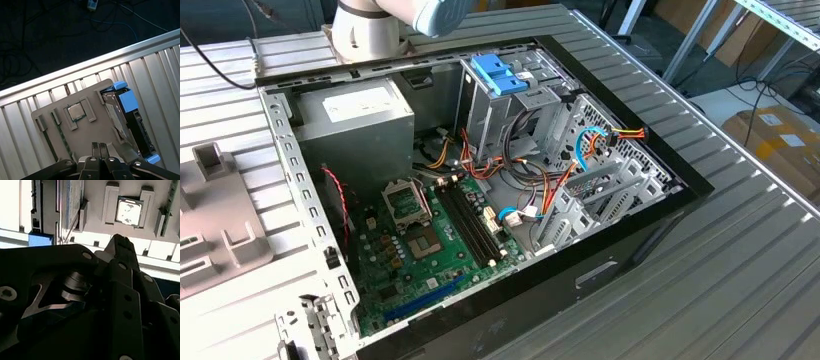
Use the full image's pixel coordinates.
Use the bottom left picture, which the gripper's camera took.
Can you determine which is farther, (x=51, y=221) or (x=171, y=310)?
(x=51, y=221)

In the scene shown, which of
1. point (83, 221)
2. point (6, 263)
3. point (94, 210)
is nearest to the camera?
point (6, 263)

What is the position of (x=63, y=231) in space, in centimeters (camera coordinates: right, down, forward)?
(-2.4, -3.6, 21.9)

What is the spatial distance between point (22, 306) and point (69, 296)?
1.77 inches

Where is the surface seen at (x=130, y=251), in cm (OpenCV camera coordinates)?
(2.5, -1.2, 14.7)

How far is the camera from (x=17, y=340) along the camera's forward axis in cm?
7.8

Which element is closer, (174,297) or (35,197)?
(174,297)

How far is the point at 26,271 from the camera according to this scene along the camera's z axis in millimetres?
92

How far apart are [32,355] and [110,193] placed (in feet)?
0.920

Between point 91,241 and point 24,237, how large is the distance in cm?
11.0

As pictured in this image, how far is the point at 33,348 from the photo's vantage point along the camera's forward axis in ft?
0.225

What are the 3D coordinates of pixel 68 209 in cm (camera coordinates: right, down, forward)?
(-2.1, -5.9, 22.8)

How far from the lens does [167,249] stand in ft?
1.210

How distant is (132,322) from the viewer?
83 mm

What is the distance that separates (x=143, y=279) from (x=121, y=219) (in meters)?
0.227

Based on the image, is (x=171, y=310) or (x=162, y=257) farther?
(x=162, y=257)

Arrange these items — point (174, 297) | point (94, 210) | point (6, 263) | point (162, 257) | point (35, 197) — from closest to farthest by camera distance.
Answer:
point (6, 263) < point (174, 297) < point (35, 197) < point (94, 210) < point (162, 257)

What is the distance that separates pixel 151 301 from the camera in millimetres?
105

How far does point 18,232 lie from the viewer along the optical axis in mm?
379

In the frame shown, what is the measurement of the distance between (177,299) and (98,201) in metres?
0.241

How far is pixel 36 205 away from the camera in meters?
0.191

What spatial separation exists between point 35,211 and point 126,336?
147 mm

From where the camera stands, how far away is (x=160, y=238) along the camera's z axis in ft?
1.153
